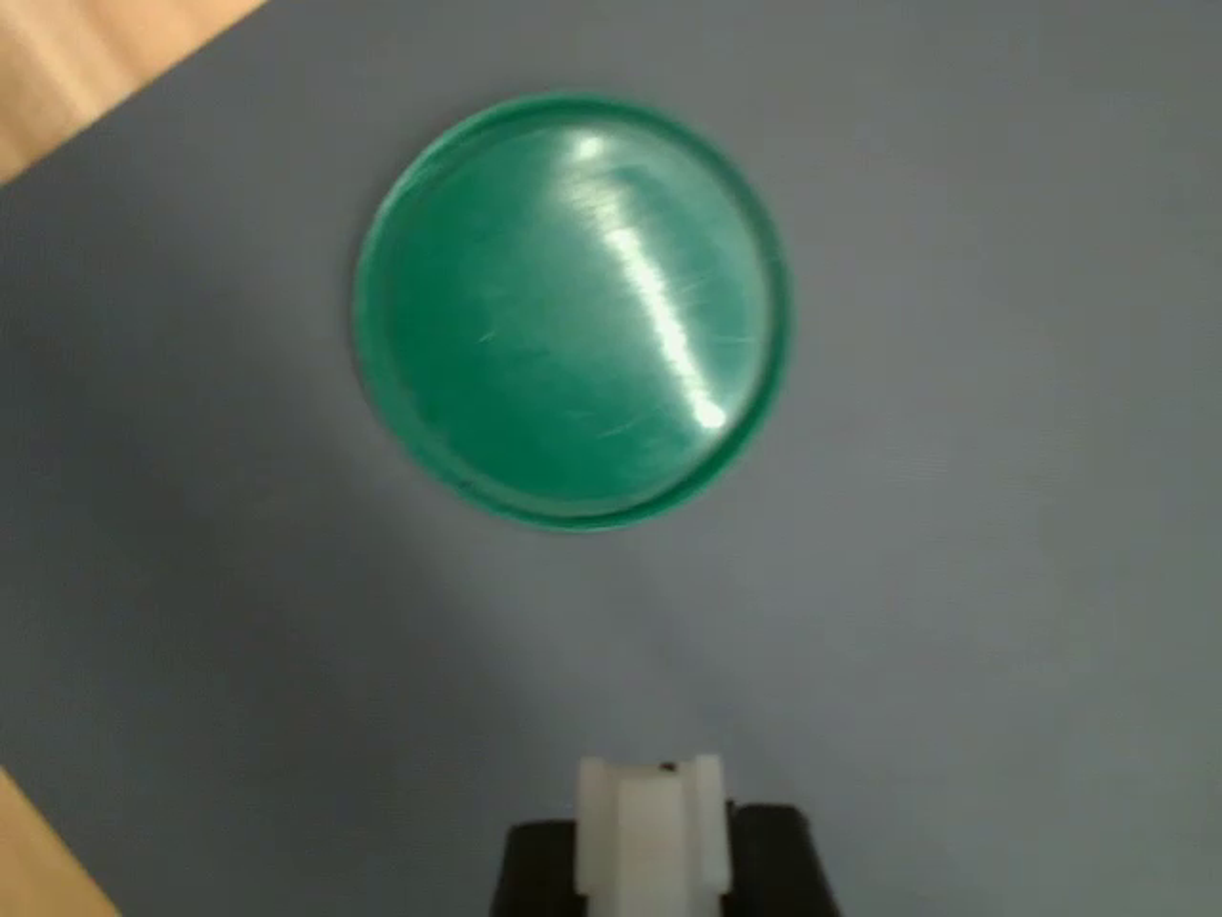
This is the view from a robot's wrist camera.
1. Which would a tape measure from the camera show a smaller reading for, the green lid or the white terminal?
the white terminal
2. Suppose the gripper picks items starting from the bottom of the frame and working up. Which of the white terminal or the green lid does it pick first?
the white terminal
